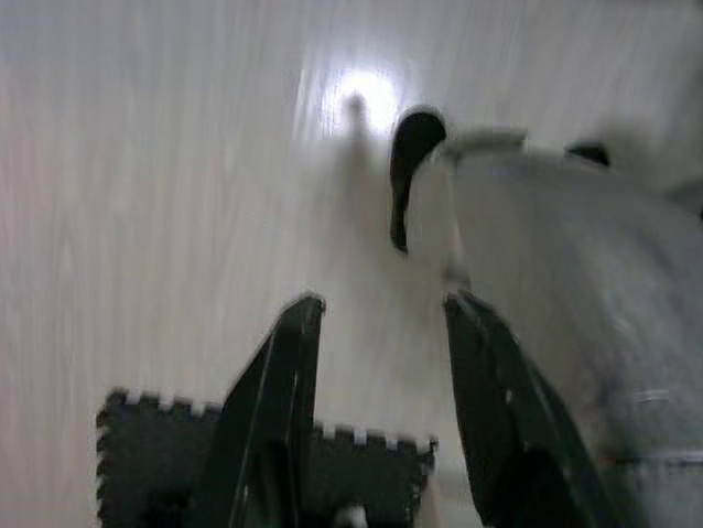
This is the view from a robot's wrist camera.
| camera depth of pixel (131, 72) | 0.547 m |
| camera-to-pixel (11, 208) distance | 0.617 m |
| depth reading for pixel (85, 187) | 0.606 m |
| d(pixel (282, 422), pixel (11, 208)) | 0.720 m |
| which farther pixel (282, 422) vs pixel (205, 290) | Pixel (205, 290) |
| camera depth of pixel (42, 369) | 0.712 m |
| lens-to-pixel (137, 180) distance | 0.600 m |
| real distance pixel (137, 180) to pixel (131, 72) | 0.135 m |
